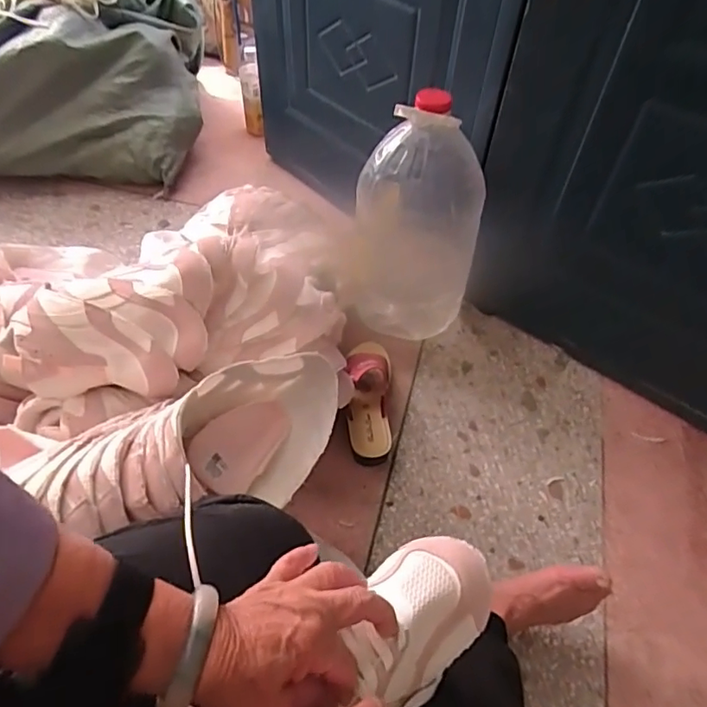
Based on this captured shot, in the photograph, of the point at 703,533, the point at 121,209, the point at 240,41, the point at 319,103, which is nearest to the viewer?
the point at 703,533

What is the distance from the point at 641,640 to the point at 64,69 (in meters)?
1.435

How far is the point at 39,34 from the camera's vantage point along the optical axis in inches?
42.58

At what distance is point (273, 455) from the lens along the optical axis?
0.624m

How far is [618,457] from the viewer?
0.864 metres

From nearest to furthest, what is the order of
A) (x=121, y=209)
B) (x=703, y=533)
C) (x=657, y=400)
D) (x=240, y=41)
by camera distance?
1. (x=703, y=533)
2. (x=657, y=400)
3. (x=121, y=209)
4. (x=240, y=41)

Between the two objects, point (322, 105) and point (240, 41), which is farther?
point (240, 41)

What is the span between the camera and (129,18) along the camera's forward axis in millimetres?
1193

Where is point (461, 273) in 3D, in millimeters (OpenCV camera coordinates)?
(181, -133, 904)

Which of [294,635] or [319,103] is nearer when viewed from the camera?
[294,635]

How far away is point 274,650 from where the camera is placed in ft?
0.949

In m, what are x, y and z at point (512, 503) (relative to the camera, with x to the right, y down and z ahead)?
(0.239, 0.225, 0.812)

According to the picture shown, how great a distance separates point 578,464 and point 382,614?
611 millimetres

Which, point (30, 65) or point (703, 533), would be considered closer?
point (703, 533)

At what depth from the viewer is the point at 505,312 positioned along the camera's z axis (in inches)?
40.03

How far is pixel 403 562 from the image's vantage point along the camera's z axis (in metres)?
0.415

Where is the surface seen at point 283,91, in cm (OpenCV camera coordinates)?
(-14.8, -55.3, 114.2)

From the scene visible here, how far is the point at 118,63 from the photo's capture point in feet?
3.803

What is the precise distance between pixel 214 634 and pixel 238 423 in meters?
0.343

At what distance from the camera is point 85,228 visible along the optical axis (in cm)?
116.7

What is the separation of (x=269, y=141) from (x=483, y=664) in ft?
3.951

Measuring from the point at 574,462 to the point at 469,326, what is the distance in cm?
30.7

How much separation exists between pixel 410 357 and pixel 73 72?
0.925 metres
